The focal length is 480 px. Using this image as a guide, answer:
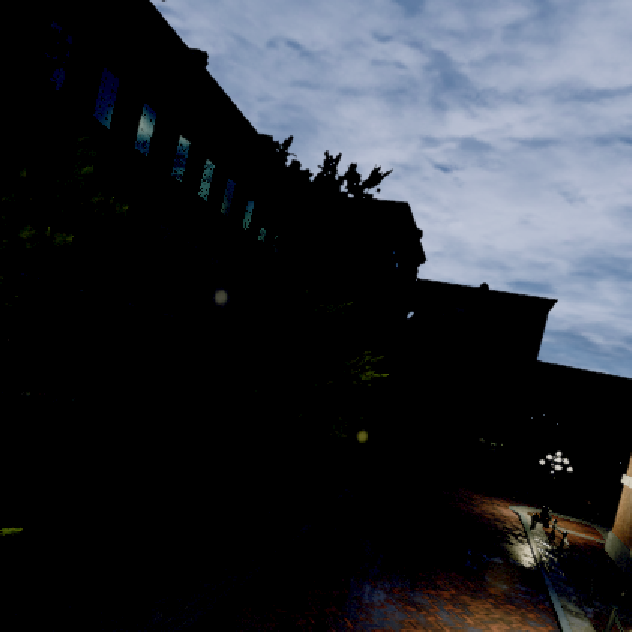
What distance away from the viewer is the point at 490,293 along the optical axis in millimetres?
43202

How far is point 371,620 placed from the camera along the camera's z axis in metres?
10.1

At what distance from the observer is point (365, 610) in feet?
34.4

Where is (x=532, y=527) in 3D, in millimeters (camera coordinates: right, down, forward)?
(9969, 9773, 21429)

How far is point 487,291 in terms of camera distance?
4295 centimetres

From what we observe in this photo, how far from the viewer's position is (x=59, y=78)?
39.7 feet

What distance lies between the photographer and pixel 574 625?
1199cm

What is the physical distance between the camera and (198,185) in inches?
698

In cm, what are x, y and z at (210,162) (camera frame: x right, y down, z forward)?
(-386, -550, 1826)

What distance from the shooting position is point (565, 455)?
127 ft

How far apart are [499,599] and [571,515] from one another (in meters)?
18.3

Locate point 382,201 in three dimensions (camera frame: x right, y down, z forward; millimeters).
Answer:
(3654, -6268, 28097)

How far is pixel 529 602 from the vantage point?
13.2 m
